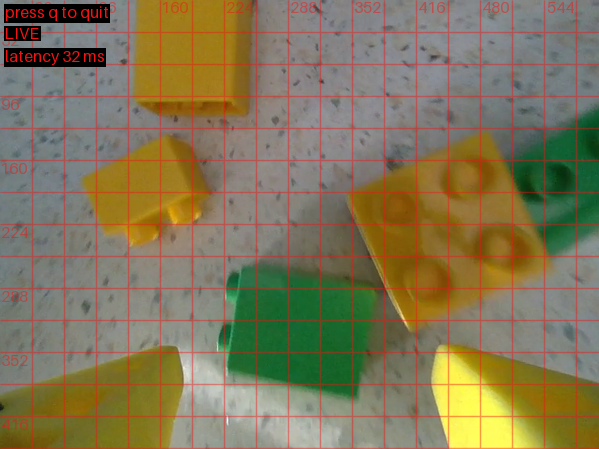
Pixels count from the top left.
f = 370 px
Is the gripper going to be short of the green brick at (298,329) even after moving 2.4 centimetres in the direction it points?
no
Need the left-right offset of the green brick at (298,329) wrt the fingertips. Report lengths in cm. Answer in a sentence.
The lateral move that lines the hand up with the green brick at (298,329) is 0.2 centimetres to the left.
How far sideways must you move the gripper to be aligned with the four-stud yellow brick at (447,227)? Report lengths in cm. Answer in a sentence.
For the fingers to line up with the four-stud yellow brick at (447,227), the hand should shift 2.8 centimetres to the right.
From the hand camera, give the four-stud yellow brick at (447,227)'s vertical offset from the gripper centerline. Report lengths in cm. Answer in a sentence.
According to the wrist camera, the four-stud yellow brick at (447,227) sits relative to the claw's center line at 4.0 centimetres up.
